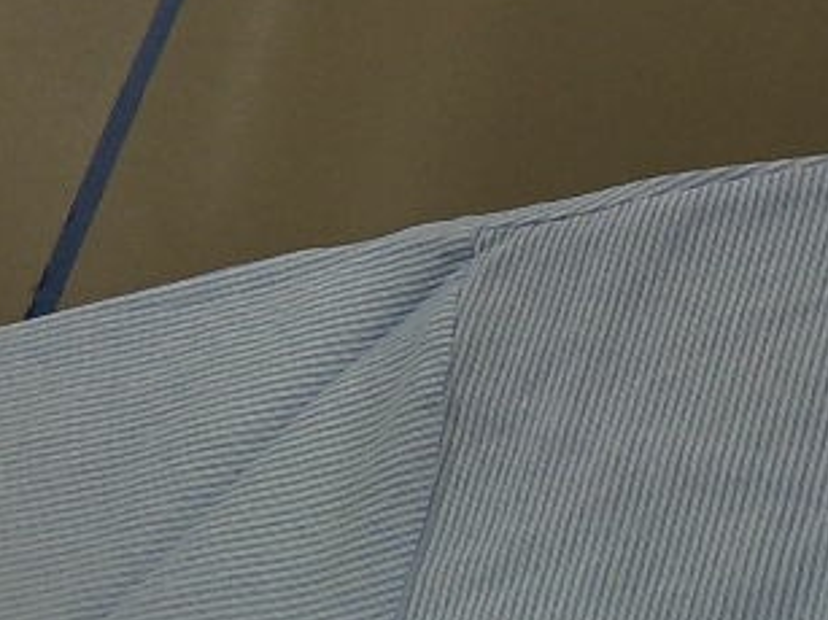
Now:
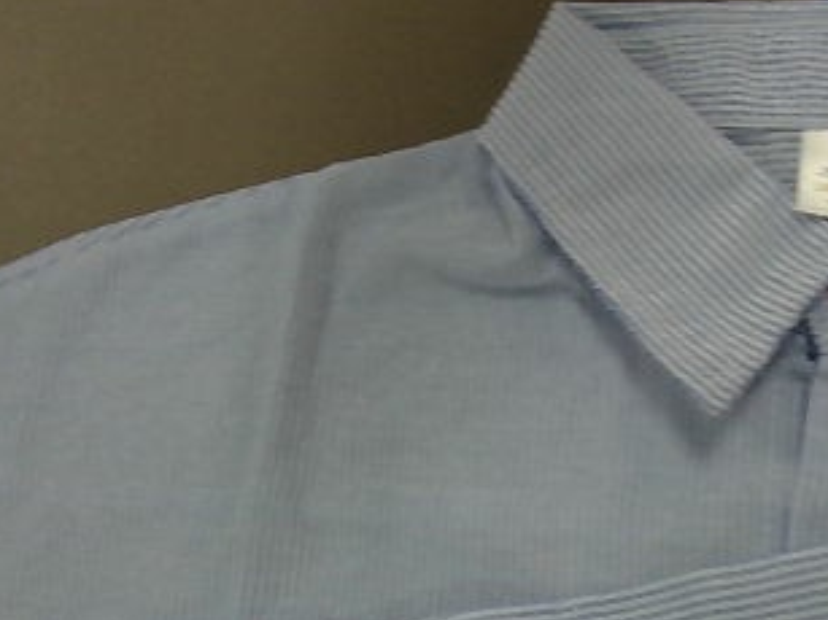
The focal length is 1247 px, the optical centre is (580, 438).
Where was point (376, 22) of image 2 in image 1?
out of view
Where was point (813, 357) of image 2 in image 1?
out of view
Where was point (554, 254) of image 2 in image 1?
out of view
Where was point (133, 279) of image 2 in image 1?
[718, 231]
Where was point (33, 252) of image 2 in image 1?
[598, 189]
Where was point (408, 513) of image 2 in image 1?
out of view
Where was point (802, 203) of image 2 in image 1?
out of view
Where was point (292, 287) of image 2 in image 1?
out of view
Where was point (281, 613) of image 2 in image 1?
out of view
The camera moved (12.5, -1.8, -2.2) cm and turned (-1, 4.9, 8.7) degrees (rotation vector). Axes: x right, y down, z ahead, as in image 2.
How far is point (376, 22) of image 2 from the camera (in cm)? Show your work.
Match in image 1: out of view, so can't triangulate
Depth ≈ 35.5 cm
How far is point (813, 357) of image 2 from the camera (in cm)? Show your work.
Match in image 1: out of view, so can't triangulate
Depth ≈ 29.4 cm
